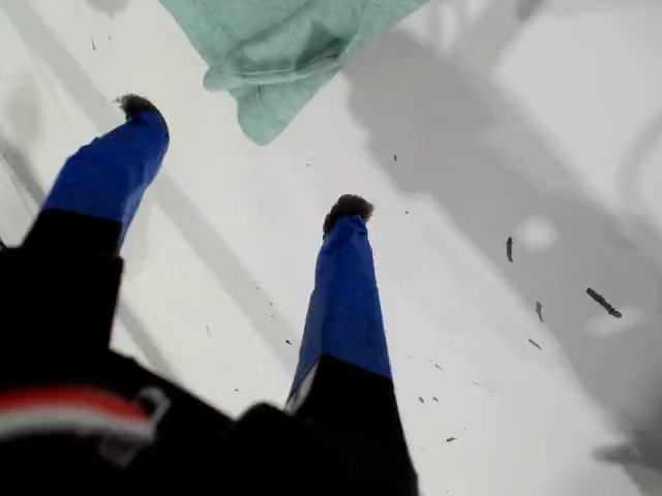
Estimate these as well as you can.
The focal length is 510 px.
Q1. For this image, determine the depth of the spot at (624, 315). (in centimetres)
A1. 18.7 cm

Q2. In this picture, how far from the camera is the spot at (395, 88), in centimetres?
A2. 20.7 cm

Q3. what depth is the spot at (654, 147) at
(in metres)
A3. 0.165 m

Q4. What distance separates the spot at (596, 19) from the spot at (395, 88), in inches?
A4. 2.9 in

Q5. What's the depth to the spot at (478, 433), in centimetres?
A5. 25.1 cm

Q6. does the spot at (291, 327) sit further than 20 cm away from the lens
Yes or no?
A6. yes

